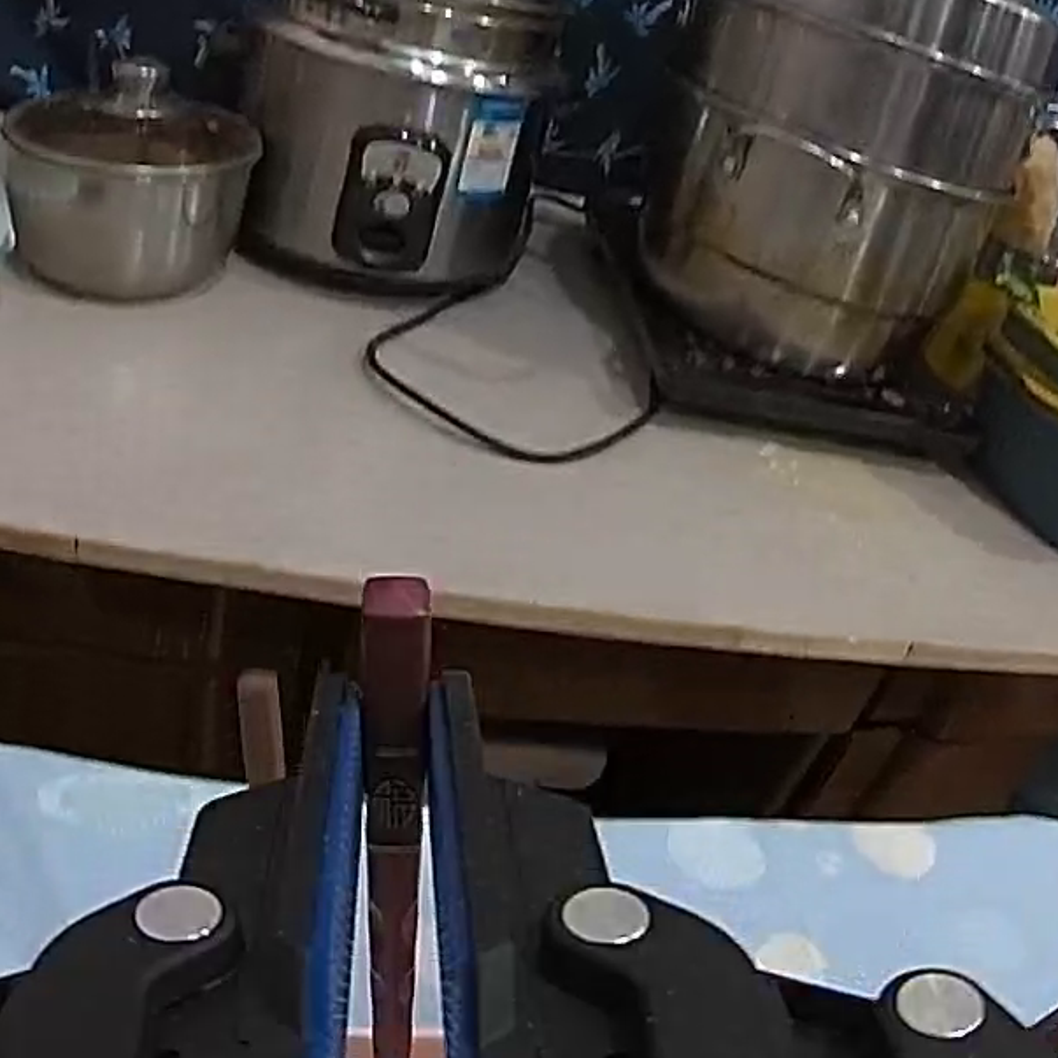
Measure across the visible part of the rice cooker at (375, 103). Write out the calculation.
Physical size: about 21.9 cm
Edges: (248, 87), (541, 124)
Apparent size = sqrt((541 - 248)^2 + (124 - 87)^2) = 295 px
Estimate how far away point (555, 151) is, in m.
1.065
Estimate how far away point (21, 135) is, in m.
0.699
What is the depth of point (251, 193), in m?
0.813
